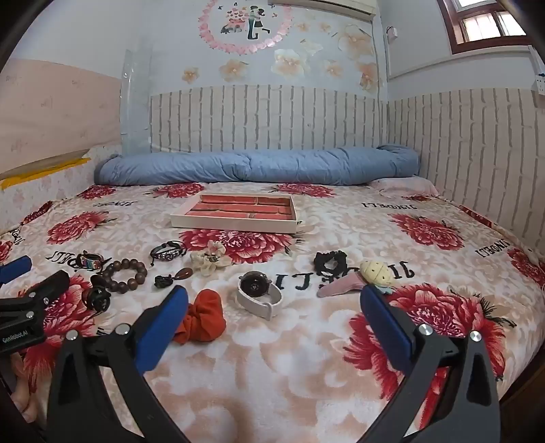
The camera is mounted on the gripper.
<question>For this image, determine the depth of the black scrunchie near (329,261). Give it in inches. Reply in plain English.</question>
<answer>Seen from the camera, the black scrunchie near (329,261) lies at a depth of 15.6 in.</answer>
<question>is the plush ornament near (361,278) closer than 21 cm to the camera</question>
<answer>No.</answer>
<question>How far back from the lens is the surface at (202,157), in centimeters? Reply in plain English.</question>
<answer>The surface at (202,157) has a depth from the camera of 105.5 cm.</answer>
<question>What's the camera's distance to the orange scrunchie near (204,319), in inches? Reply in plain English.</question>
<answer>The distance between the lens and the orange scrunchie near (204,319) is 7.8 in.</answer>
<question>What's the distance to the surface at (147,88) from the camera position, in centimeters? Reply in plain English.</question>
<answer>In camera coordinates, the surface at (147,88) has a depth of 114.6 cm.</answer>
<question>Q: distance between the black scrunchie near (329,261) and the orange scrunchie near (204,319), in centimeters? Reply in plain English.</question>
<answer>The black scrunchie near (329,261) and the orange scrunchie near (204,319) sit about 27.2 cm from each other.</answer>
